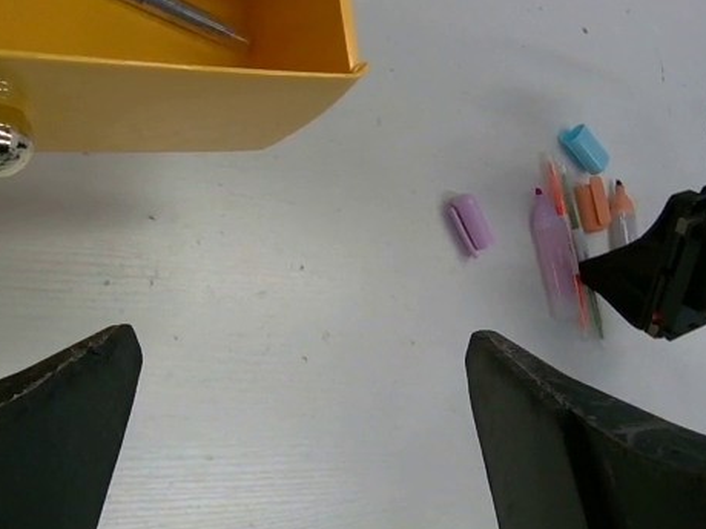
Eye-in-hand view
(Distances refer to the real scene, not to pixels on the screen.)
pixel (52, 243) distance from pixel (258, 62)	14.3 centimetres
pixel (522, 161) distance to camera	48.3 centimetres
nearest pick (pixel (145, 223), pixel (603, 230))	pixel (145, 223)
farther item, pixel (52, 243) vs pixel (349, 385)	pixel (349, 385)
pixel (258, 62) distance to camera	25.1 centimetres
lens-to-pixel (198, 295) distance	33.5 centimetres
